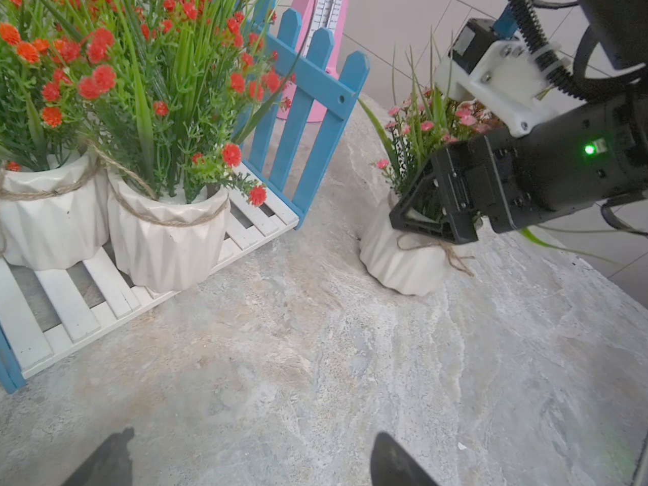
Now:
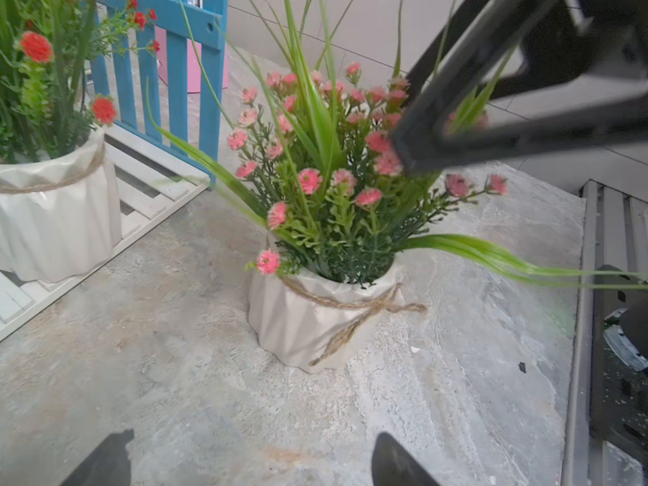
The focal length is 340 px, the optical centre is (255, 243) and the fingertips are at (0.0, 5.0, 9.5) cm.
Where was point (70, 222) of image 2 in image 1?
[189, 253]
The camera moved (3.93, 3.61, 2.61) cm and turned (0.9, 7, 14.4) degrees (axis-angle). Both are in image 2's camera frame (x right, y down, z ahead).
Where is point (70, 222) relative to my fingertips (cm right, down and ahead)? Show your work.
Same point in image 1: (189, 253)
Lens distortion: small
Corrected for the turn = (189, 253) rotated by (-0.9, -7, -14.4) degrees = (150, 281)
Shift in x = 150 - 70 = 80 px
Pixels from centre = 150 - 255 = -105 px
Depth = (focal length * move right - pixels from centre * move ahead) / shift = (340 * 3.93 - (-105) * 2.61) / 80 = (1336.2 - (-274.05)) / 80 = 1610.25 / 80 = 20.1 cm
Right of the camera = (x - centre x) * depth / focal length = (70 - 255) * 20.1 / 340 = -10.9 cm
Down from the camera = (y - centre y) * depth / focal length = (222 - 243) * 20.1 / 340 = -1.2 cm
Offset = (right, down, depth) - fingertips = (-10.9, -1.2, 20.1) - (0.0, 5.0, 9.5) = (-10.9, -6.2, 10.6) cm
Between the fingers? no
